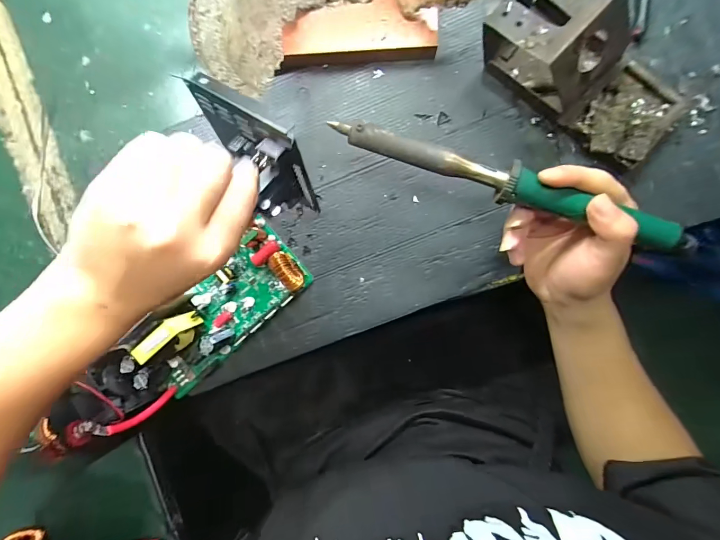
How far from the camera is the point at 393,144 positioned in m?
0.264

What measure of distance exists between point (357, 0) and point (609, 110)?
24.3 centimetres

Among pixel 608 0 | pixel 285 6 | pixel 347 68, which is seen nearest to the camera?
pixel 608 0

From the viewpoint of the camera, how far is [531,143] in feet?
1.103

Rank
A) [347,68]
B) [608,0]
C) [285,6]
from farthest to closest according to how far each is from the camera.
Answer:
[347,68]
[285,6]
[608,0]

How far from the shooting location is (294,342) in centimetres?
36.1

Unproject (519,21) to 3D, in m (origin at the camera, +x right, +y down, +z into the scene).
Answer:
(0.121, -0.189, 0.273)

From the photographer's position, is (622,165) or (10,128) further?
(10,128)

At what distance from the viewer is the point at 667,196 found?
34.2cm

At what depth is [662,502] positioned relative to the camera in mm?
287

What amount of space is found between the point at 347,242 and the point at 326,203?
0.044 meters

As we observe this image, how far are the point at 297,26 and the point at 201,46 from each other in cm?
12.6

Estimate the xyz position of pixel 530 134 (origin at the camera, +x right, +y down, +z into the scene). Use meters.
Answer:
(0.160, -0.127, 0.337)

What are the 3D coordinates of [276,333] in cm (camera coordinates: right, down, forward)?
(-8.5, 6.4, 36.2)

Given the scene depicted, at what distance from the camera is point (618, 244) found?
246 mm

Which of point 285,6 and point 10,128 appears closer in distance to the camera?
point 285,6

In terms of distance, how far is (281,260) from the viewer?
1.044 feet

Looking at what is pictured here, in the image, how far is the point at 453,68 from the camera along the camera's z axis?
335 millimetres

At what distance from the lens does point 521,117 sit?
335mm

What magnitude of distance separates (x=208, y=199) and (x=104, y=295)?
0.089 meters

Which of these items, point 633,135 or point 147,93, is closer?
point 633,135

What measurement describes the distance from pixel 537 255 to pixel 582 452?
0.218 metres
